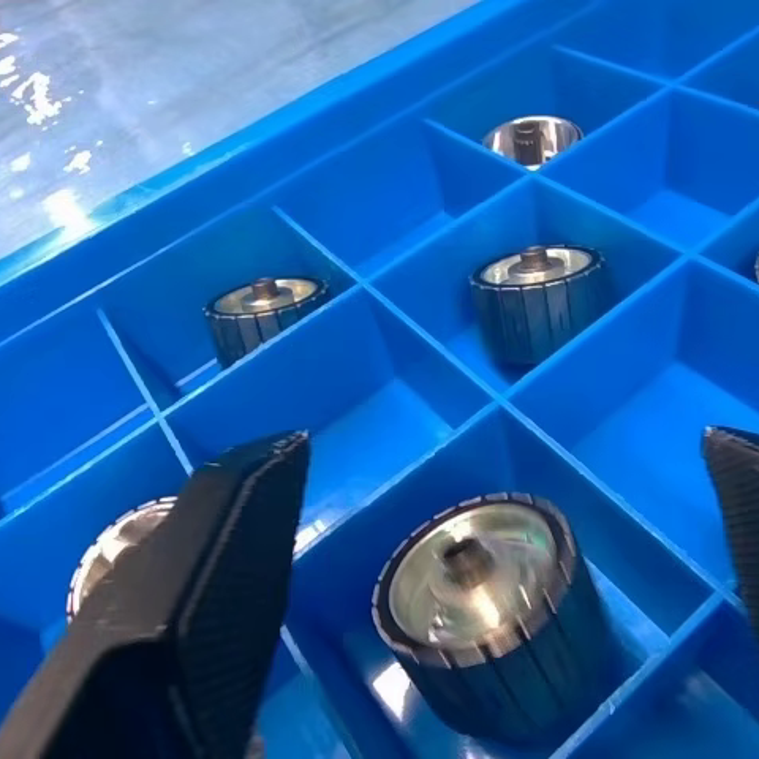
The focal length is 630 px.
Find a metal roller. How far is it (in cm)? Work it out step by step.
Pixel: (487, 609)
Edges: (407, 670), (590, 578)
Apparent size = sqrt((590 - 407)^2 + (670 - 578)^2) = 205 px
True size ≈ 3.5 cm
Depth = focal length * true size / apparent size = 630 * 3.5 / 205 = 10.8 cm
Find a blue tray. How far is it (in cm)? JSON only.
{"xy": [400, 228], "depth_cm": 20.9}
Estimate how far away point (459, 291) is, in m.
0.179
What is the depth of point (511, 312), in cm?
16.3
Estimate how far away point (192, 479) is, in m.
0.076
